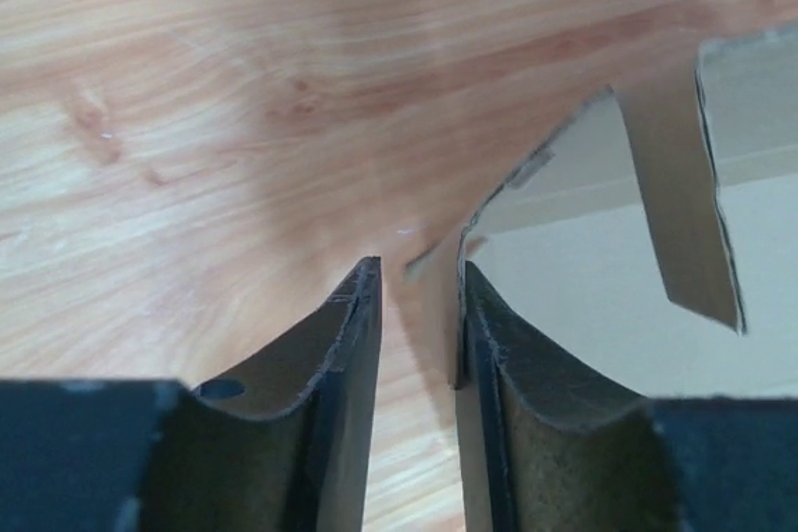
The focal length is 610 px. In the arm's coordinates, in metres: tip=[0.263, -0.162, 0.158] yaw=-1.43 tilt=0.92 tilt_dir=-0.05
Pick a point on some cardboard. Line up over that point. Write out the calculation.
Cardboard: at (786, 220)
Where the gripper would land: (340, 235)
Gap right in the image ≈ 0.261 m
Gap up in the image ≈ 0.006 m
Image right, in the arm's axes = (cos(yaw), sin(yaw)) = (cos(-1.43), sin(-1.43)) = (0.140, -0.990)
Image up, in the arm's axes = (-sin(yaw), cos(yaw)) = (0.990, 0.140)
Move = gap right × image right + gap up × image up = 0.261 × (0.140, -0.990) + 0.006 × (0.990, 0.140) = (0.042, -0.258) m
Target = tip + move = (0.263, -0.162) + (0.042, -0.258) = (0.305, -0.420) m
Distance to move = √(0.042² + (-0.258)²) = 0.261 m
Lined up before moving (within 0.02 m)? 0.261 ≥ 0.02, so no
